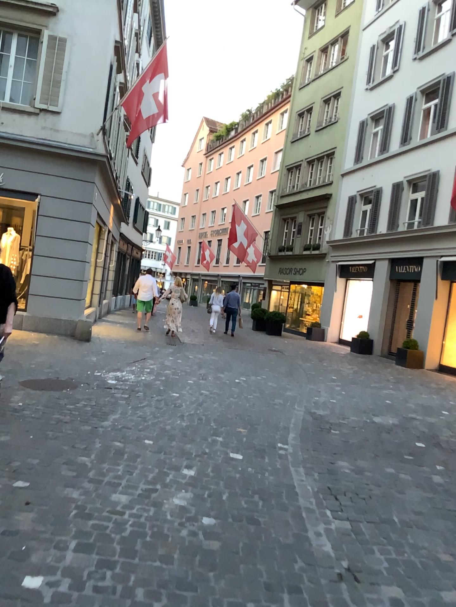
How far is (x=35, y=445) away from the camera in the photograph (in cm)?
374

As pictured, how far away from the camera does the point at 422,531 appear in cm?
327

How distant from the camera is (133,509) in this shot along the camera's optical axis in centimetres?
293

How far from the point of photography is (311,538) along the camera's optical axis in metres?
2.96

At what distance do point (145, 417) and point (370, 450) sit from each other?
2260 millimetres

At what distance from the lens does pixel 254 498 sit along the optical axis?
3424 millimetres

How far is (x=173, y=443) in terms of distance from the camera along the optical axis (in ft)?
14.2

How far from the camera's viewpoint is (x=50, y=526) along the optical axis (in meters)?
2.58

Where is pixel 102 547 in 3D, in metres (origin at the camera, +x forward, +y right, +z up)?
(2.47, -0.61, -1.23)

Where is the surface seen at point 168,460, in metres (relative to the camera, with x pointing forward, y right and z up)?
(3.88, -0.45, -1.26)

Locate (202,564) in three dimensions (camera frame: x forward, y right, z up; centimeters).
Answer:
(248, -12, -132)

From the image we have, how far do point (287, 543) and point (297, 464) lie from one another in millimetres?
1458

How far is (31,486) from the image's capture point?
3029 mm

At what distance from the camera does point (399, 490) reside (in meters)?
3.97
